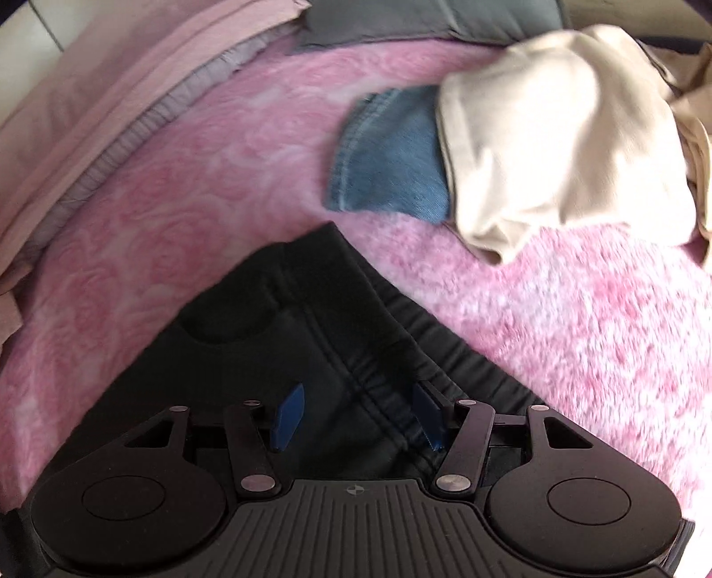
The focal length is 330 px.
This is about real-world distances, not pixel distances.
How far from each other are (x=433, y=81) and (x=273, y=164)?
20.9cm

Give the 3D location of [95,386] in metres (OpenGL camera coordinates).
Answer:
(-0.249, -0.075, -0.243)

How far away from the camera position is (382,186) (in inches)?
8.87

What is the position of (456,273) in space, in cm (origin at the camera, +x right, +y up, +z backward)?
(6.7, 2.3, -21.4)

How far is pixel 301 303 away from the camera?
7.72 inches

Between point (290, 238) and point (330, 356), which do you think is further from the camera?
point (290, 238)

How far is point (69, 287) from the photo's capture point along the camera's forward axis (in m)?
0.307

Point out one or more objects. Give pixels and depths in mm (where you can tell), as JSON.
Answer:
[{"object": "cream garment", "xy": [556, 133]}, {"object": "black garment", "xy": [276, 337], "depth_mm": 193}]

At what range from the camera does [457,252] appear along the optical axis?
0.721ft

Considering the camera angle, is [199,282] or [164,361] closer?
[164,361]

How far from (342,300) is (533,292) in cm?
12.0

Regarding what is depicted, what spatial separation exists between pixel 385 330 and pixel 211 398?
115mm

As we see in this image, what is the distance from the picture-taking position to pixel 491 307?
0.648 feet

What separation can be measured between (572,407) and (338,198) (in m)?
0.217

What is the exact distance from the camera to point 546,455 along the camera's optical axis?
61mm

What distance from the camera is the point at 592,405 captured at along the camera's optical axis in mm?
155

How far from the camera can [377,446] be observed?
0.159 m

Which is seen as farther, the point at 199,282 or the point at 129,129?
the point at 129,129
